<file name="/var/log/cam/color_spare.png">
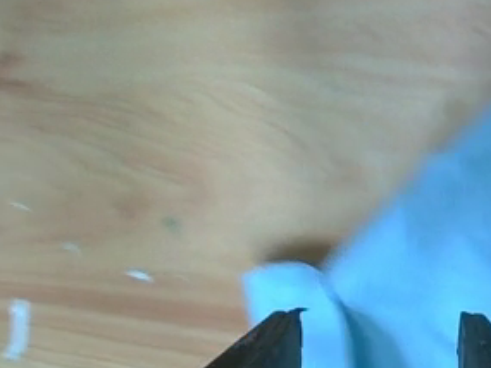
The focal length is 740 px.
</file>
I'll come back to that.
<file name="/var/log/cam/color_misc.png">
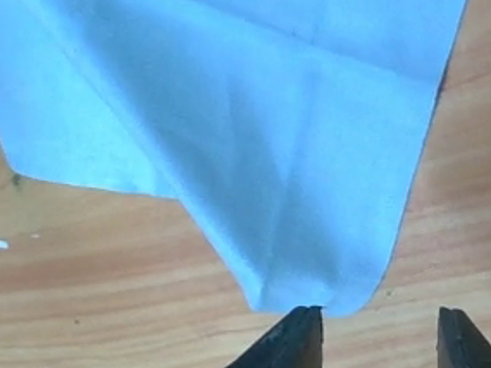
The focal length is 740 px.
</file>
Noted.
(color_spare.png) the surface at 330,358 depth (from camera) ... 18.9 centimeters.
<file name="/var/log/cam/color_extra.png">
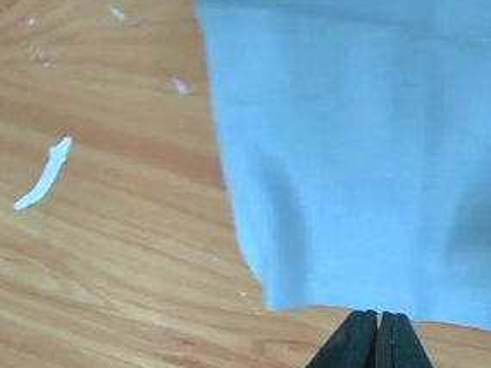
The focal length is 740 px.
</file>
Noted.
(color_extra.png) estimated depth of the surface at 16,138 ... 21.5 centimeters.
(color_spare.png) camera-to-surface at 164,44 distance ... 19.8 centimeters.
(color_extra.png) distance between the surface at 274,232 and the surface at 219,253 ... 2.3 centimeters.
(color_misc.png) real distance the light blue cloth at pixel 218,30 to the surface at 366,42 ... 3.9 centimeters.
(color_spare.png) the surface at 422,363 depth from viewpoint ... 18.5 centimeters.
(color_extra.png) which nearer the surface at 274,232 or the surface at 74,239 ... The surface at 274,232.
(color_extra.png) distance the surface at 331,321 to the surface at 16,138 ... 9.7 centimeters.
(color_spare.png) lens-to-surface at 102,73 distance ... 21.3 centimeters.
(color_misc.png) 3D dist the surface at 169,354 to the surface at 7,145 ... 7.9 centimeters.
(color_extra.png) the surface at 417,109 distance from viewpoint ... 15.8 centimeters.
